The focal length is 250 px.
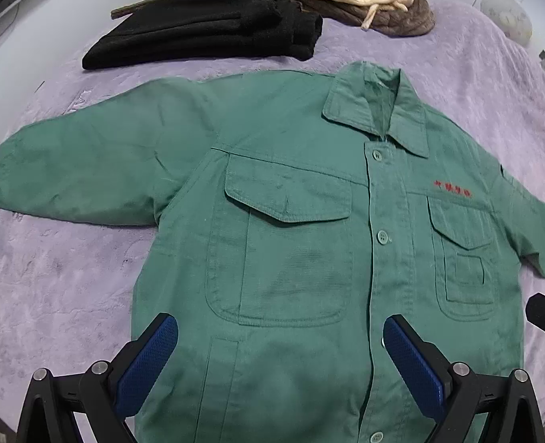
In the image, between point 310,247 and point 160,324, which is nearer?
point 160,324

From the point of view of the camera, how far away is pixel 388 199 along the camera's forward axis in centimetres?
26.5

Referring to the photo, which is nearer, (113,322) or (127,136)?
(113,322)

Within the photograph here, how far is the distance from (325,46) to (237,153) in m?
0.32

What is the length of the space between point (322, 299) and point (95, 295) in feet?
0.76

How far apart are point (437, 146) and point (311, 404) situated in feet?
1.25

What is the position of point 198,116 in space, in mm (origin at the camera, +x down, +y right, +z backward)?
(-124, -86, -262)

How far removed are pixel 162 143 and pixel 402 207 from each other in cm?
28.6

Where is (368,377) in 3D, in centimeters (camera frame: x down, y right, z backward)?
(13.9, 8.7, -17.8)

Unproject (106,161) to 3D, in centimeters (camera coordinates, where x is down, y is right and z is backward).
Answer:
(-8.0, -20.7, -25.2)

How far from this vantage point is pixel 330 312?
20.9 cm

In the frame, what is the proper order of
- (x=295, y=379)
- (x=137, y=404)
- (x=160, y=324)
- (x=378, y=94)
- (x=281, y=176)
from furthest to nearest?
(x=378, y=94), (x=281, y=176), (x=295, y=379), (x=160, y=324), (x=137, y=404)

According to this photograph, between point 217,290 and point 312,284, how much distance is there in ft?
0.28

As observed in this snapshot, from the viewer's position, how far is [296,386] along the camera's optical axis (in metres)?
0.18

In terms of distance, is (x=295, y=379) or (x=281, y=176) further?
(x=281, y=176)

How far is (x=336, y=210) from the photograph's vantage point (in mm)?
250

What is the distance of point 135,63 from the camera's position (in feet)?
1.09

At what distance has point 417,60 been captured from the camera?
41.9cm

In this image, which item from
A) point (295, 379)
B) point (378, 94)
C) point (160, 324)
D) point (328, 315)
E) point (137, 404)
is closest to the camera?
point (137, 404)

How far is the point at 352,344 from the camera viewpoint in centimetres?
19.5

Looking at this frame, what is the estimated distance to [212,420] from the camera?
6.20 inches

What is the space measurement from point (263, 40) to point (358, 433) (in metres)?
0.51

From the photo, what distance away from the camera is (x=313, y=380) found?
0.587ft
